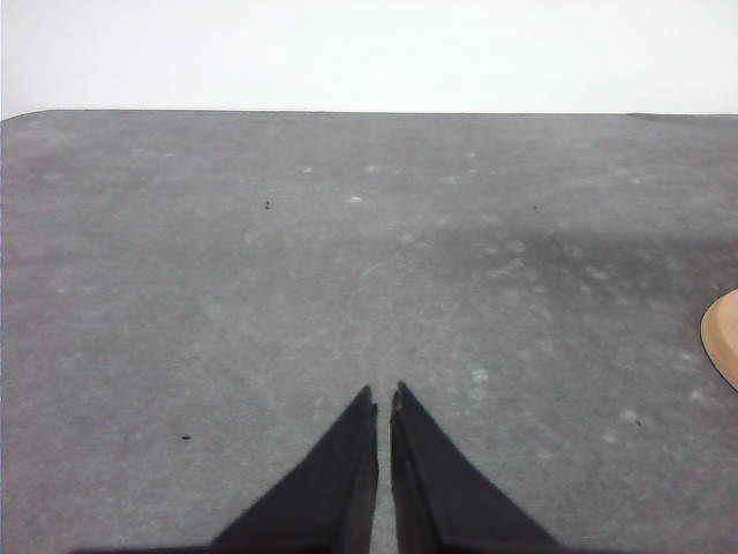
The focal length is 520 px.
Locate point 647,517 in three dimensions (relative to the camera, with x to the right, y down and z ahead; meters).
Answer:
(0.111, 0.102, 0.222)

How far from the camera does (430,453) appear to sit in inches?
3.66

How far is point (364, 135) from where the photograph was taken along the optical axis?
24.55 inches

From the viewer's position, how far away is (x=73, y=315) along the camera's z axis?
32.8cm

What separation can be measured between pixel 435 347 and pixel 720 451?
149mm

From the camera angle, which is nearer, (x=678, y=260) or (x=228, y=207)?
(x=678, y=260)

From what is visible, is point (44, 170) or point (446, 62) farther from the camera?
point (446, 62)

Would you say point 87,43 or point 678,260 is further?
point 87,43

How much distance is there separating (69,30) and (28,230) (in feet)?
1.146

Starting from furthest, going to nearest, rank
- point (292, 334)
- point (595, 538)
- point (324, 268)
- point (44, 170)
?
point (44, 170)
point (324, 268)
point (292, 334)
point (595, 538)

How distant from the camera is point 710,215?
46.5 centimetres

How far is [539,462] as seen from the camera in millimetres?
244

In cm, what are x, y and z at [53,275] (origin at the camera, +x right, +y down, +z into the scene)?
(-22.8, -0.1, 36.4)

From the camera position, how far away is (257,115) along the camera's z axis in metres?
0.683

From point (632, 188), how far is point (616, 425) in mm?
318

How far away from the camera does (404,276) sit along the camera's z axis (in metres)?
0.372

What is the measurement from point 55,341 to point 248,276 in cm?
12.0

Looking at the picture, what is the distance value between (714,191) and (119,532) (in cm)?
55.3

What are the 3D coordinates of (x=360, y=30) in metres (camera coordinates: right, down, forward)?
(-0.029, -0.301, 0.645)

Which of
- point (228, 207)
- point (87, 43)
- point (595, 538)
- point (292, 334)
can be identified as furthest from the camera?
point (87, 43)

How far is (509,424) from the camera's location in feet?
0.861

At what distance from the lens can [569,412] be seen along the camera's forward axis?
27.0 centimetres

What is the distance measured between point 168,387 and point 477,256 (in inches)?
9.15
